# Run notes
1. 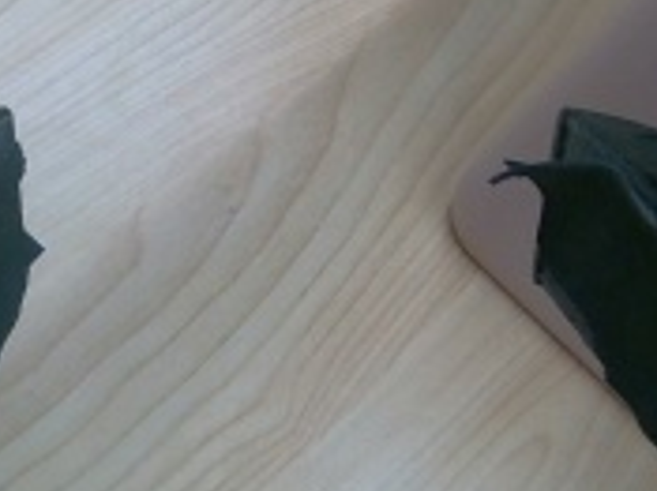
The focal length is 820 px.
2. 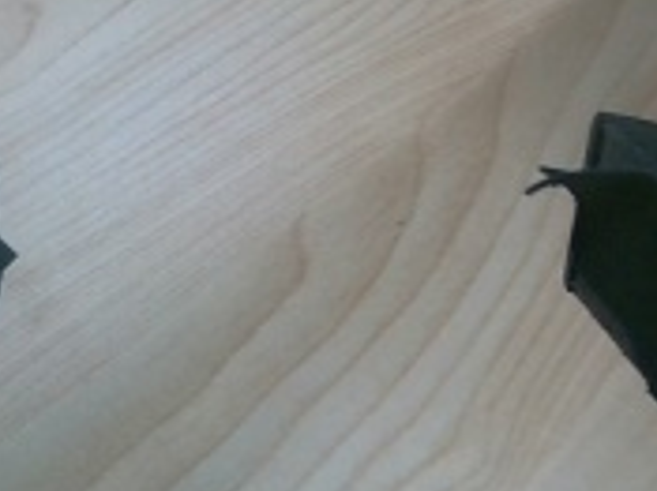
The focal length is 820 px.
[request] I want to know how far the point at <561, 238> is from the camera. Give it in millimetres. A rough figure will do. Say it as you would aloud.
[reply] Two hundred forty-seven millimetres
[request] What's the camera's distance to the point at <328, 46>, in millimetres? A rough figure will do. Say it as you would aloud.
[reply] Two hundred forty-nine millimetres
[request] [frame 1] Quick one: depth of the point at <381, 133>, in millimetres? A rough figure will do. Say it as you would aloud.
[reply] Two hundred eighty-four millimetres
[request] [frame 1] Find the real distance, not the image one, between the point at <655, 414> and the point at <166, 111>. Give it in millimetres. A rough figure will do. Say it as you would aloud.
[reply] Two hundred two millimetres
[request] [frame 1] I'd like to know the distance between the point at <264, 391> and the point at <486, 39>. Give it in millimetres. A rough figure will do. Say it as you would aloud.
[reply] One hundred sixty-three millimetres
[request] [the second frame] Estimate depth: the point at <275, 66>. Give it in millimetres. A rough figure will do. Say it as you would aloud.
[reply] Two hundred thirty-nine millimetres
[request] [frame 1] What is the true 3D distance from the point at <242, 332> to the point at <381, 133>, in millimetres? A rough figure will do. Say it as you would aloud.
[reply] Eighty-eight millimetres
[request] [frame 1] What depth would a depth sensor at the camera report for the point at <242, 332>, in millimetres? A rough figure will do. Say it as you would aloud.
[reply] Two hundred forty-two millimetres
